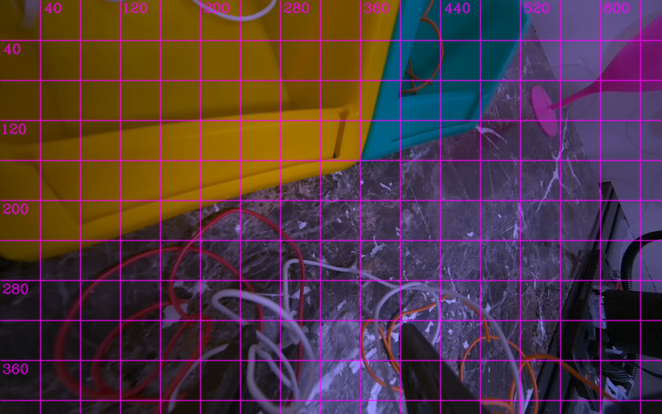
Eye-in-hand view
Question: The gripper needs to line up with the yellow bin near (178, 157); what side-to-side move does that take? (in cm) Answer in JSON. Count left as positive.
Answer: {"left_cm": 4.5}

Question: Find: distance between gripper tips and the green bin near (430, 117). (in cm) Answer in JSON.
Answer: {"value_cm": 12.5}

